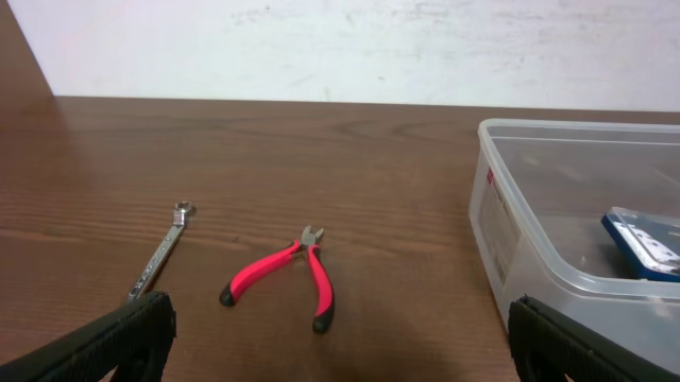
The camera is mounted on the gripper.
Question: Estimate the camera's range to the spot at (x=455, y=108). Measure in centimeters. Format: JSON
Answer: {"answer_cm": 57.1}

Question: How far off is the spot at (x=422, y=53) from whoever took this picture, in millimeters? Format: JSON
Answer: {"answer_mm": 519}

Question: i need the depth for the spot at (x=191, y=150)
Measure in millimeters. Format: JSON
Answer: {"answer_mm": 455}

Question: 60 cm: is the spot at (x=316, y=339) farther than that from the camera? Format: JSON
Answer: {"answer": false}

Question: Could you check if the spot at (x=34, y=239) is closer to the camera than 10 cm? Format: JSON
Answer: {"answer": false}

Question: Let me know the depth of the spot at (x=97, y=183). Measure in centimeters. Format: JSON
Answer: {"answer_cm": 39.3}

